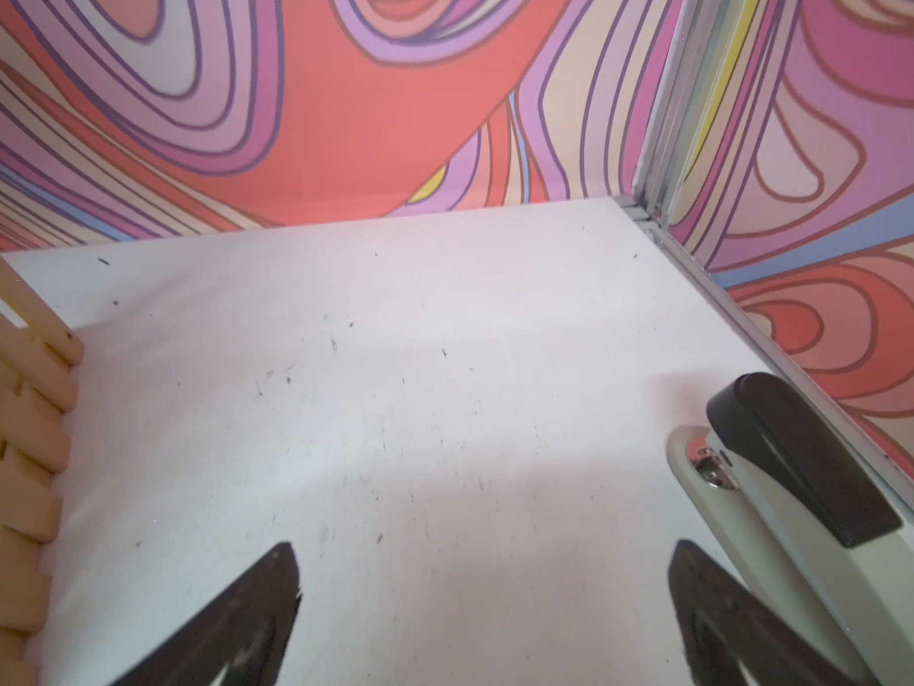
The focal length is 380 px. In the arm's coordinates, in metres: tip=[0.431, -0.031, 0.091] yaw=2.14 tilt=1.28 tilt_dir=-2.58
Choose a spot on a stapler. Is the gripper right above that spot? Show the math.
Stapler: at (800, 458)
Going straight down, the gripper lands at: (482, 642)
Offset right in the picture ≈ 0.117 m
Offset up in the picture ≈ 0.042 m
Picture right, in the arm's axes = (cos(yaw), sin(yaw)) = (cos(2.14), sin(2.14)) = (-0.539, 0.842)
Picture up, in the arm's axes = (-sin(yaw), cos(yaw)) = (-0.842, -0.539)
Move = offset right × picture right + offset up × picture up = 0.117 × (-0.539, 0.842) + 0.042 × (-0.842, -0.539) = (-0.098, 0.076) m
New position = tip + move = (0.431, -0.031) + (-0.098, 0.076) = (0.333, 0.045) m
Length of the move = √((-0.098)² + 0.076²) = 0.124 m
Lined up (within 0.02 m)? 0.124 ≥ 0.02, so no
